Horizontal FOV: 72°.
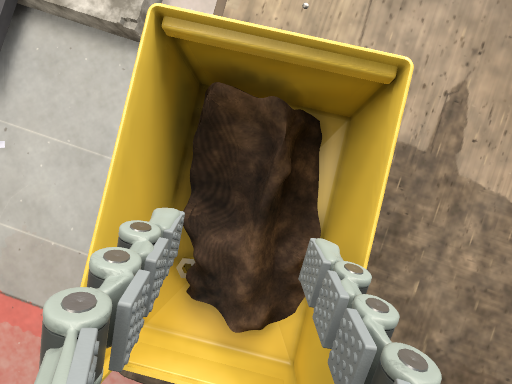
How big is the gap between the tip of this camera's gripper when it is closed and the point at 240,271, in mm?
135

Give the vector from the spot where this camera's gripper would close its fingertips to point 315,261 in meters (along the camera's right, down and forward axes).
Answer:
(0.030, -0.001, 0.002)

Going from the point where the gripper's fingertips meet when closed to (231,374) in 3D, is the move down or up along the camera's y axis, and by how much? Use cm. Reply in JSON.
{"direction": "down", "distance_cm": 10.9}

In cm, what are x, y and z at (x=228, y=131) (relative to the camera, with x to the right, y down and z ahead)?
(-2.1, -4.6, 26.8)

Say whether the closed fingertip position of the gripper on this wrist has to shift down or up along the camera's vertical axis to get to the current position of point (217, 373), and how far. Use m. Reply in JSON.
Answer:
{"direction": "down", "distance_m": 0.106}

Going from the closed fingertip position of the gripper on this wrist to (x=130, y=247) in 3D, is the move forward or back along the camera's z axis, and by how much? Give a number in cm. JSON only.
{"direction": "back", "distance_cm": 2.2}

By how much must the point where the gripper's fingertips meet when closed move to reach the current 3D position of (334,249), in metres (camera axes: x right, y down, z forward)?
(0.040, -0.005, 0.008)

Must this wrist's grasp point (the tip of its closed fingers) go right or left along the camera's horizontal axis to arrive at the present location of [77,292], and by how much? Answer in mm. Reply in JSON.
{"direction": "left", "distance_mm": 39}

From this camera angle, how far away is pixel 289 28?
0.318 meters

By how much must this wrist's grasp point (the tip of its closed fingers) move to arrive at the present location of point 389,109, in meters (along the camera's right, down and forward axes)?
(0.083, -0.078, 0.058)

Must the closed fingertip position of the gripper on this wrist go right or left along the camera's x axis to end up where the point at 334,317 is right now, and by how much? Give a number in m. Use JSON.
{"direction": "right", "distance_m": 0.032}

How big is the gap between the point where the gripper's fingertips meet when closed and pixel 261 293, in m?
0.154

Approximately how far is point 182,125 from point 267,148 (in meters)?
0.076

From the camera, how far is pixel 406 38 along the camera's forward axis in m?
0.313

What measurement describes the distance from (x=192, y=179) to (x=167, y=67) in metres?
0.084

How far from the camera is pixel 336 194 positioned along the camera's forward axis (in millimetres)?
295

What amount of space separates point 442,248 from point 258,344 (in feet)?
0.598

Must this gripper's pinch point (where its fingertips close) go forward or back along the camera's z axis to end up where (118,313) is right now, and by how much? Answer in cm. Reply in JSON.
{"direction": "back", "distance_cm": 5.7}

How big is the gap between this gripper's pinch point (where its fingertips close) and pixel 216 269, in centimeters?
14.1

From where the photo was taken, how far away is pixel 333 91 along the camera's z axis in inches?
10.11
